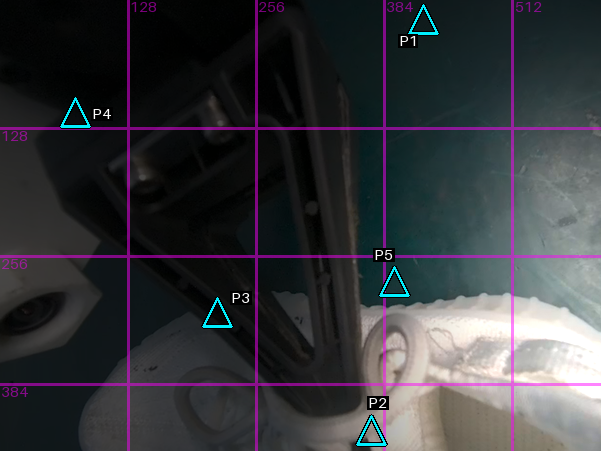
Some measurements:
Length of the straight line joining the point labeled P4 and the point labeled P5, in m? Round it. 0.13
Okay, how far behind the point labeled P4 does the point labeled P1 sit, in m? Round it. 0.11
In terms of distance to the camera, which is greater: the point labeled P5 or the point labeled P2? point labeled P5
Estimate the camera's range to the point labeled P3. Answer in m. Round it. 0.08
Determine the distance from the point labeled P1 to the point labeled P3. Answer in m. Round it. 0.18
